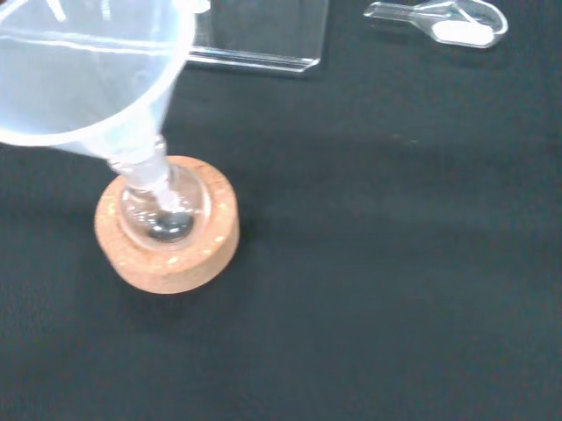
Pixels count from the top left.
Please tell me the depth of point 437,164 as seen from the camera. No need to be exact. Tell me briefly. I'd say 14 inches.
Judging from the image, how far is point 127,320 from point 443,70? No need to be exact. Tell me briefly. About 11 inches, straight-line.
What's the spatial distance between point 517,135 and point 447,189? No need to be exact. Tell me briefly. Looks like 3 inches.
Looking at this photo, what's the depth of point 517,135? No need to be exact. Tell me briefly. Estimated at 15 inches.
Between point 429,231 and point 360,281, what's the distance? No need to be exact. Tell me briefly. That's roughly 2 inches.
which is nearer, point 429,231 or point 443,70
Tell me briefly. Point 429,231, I think.
